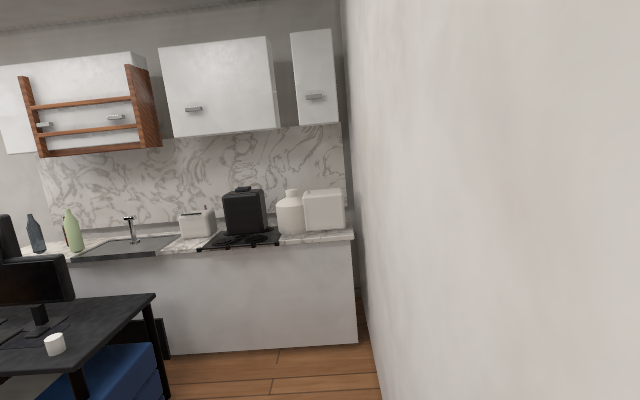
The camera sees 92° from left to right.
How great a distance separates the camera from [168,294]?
232.2cm

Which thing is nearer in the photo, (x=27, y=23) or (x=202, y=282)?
(x=202, y=282)

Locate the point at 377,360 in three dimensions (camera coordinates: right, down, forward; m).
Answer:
(0.372, 1.039, 1.996)

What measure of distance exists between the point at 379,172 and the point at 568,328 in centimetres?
98.2

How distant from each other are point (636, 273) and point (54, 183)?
3.836m

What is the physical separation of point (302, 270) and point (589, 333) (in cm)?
208.4

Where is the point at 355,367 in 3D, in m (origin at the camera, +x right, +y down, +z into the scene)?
(0.250, 1.178, 2.168)

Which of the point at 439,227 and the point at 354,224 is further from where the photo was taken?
the point at 354,224

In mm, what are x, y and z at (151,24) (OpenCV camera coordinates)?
(-1458, -1519, 2669)

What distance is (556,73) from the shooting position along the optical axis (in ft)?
0.811

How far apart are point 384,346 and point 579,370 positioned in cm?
143.9

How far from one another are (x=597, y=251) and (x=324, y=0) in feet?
9.610

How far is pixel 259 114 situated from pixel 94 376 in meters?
1.840

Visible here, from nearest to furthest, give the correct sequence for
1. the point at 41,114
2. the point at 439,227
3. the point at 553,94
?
1. the point at 553,94
2. the point at 439,227
3. the point at 41,114

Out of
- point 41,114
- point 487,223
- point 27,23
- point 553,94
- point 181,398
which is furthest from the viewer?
point 27,23

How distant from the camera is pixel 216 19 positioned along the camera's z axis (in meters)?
2.646

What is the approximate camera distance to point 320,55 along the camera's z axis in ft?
7.265

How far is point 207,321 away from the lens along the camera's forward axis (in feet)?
7.738

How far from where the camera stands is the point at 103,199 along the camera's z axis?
292.6cm

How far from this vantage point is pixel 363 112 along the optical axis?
157.2 cm

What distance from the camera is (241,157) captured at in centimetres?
280.8

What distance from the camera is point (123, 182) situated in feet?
9.472

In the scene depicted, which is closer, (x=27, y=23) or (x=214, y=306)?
(x=214, y=306)
